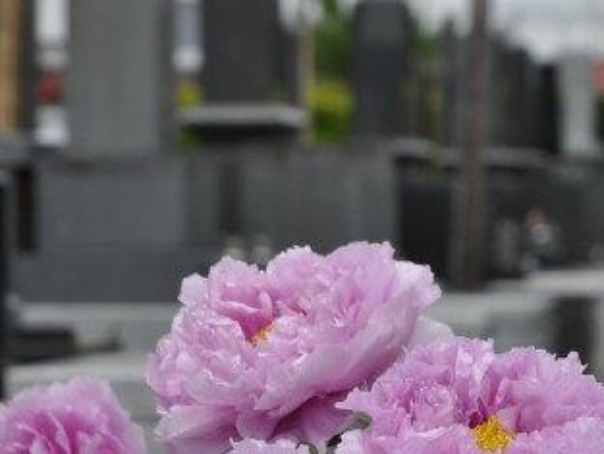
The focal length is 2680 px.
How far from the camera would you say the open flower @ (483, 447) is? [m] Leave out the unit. 1.520
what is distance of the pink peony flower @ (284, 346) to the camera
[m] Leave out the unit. 1.548
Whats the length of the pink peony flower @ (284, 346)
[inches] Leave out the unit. 6.9
